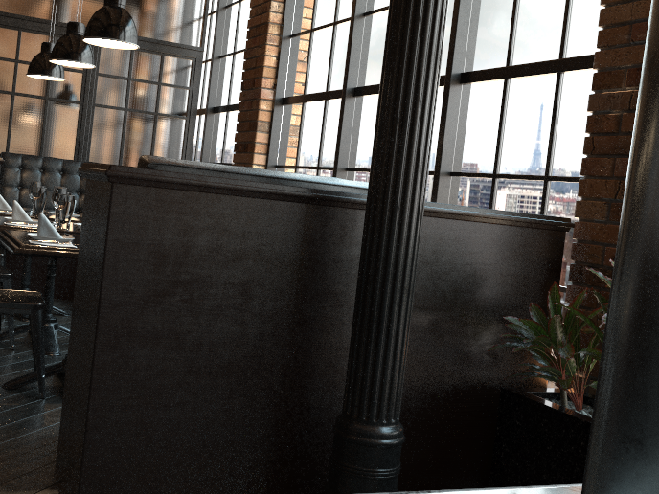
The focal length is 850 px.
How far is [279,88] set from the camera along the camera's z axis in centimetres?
692

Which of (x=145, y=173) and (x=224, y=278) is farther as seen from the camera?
(x=224, y=278)

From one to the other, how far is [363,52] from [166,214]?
3.32 m

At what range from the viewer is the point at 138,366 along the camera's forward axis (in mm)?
2847

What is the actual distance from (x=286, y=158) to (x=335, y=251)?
376 cm

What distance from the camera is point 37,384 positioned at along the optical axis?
14.2 ft

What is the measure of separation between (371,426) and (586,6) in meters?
2.27

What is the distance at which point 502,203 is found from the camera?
4411 millimetres

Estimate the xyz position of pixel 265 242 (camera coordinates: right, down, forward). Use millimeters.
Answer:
(-227, -16, 3014)

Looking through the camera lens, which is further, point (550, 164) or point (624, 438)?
point (550, 164)

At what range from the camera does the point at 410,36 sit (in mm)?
2858

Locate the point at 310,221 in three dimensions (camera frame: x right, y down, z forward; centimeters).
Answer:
(-7, -9, 309)

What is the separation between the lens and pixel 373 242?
2.91 meters

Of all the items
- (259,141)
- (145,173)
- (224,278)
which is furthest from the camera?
(259,141)

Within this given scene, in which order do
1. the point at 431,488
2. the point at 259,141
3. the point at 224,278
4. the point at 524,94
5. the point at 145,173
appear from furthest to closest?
the point at 259,141, the point at 524,94, the point at 431,488, the point at 224,278, the point at 145,173

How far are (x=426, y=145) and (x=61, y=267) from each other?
16.4 ft

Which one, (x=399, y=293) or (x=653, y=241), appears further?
(x=399, y=293)

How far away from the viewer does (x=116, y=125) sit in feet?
26.8

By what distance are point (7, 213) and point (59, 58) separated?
1.35 meters

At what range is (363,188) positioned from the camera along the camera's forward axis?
338cm

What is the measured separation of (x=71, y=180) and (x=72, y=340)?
15.7 feet

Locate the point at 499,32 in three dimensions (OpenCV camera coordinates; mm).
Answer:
(897, -1139, 4527)

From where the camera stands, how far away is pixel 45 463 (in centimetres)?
319
